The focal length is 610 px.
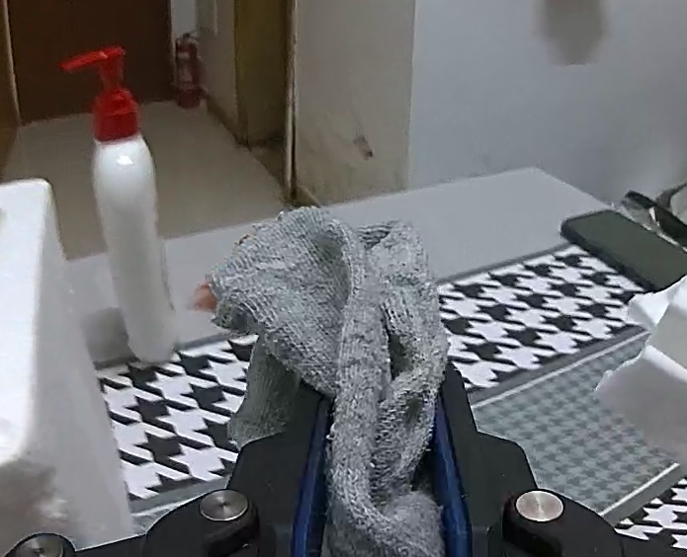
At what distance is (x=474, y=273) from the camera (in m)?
0.493

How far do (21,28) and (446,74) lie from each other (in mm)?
2941

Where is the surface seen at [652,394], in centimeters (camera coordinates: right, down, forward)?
(10.5, 4.1, 18.7)

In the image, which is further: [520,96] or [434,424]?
[520,96]

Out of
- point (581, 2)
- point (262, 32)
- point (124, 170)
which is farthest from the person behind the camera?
point (262, 32)

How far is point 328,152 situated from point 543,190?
54.77 inches

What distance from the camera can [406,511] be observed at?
0.316 feet

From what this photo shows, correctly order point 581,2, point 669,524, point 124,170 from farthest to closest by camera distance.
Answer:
point 581,2
point 124,170
point 669,524

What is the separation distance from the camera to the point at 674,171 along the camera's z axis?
1.988 m

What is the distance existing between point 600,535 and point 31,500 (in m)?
0.121

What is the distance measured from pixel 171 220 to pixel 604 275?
1.984 meters

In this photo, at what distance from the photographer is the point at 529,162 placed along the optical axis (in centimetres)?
166.7

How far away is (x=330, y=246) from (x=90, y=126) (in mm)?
3602

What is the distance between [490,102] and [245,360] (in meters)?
1.304

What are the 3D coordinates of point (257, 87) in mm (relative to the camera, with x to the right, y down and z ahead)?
(-419, -907, 2794)

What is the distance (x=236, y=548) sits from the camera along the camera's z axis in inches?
3.08

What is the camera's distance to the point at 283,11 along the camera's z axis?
2611 mm

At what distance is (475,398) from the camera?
1.198 feet

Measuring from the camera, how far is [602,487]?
0.298m

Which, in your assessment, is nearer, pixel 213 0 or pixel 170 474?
pixel 170 474

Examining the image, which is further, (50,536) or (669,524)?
(669,524)

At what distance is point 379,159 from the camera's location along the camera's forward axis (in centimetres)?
165.2

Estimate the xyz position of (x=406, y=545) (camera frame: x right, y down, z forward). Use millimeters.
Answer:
(10, 44, 92)
